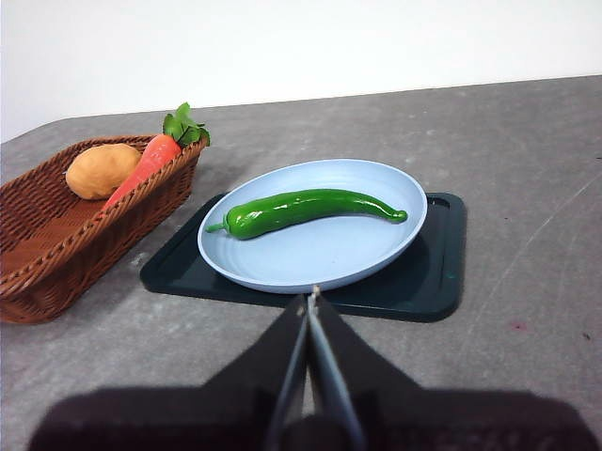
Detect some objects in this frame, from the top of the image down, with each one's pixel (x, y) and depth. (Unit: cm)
1. orange carrot: [162, 148], 45.5 cm
2. brown potato: [97, 171], 47.1 cm
3. green chili pepper: [255, 218], 37.4 cm
4. brown wicker basket: [55, 243], 43.6 cm
5. light blue plate: [333, 253], 35.0 cm
6. black tray: [423, 285], 30.3 cm

